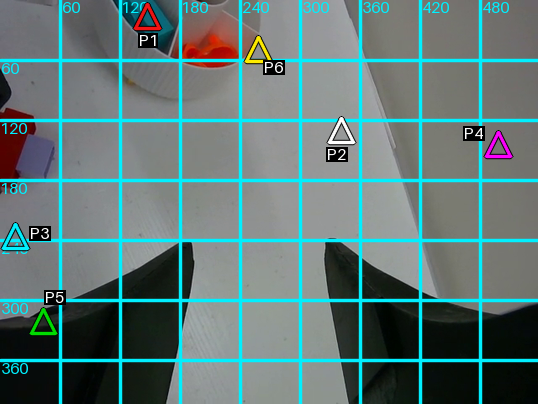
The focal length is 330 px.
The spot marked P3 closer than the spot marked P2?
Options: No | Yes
Yes
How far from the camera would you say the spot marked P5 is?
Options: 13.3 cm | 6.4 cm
6.4 cm
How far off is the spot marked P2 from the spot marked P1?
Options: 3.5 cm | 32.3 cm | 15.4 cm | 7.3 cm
32.3 cm
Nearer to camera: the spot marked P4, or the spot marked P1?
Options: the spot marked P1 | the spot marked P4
the spot marked P1
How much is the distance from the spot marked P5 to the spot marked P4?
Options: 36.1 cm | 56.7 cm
56.7 cm
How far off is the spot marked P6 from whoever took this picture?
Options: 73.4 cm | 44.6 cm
44.6 cm
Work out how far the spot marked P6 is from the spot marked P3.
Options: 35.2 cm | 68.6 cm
35.2 cm
